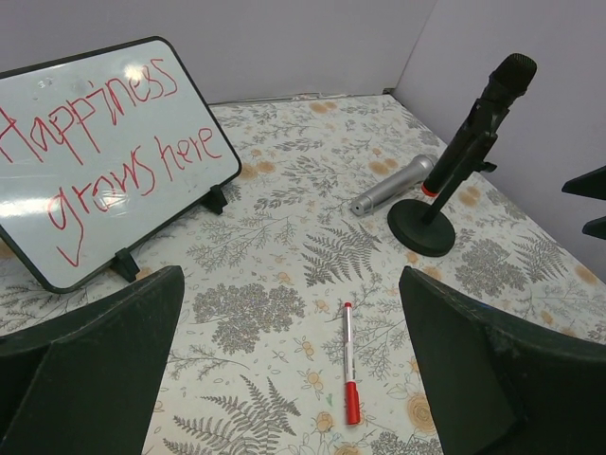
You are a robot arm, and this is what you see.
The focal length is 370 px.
With respect to the gripper, is the marker at [352, 400] located on the left or on the right? Answer: Right
Determine the left-right offset of the whiteboard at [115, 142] from the fingertips. No need to be exact. Answer: 0.21 metres to the left
tcp to the marker at [352, 400] along the approach axis, how far
No need to be exact. Answer: About 0.03 metres
If the hand keeps moving straight where it points, how far until the fingertips are level with the whiteboard? No need to be exact. Answer: About 0.26 metres
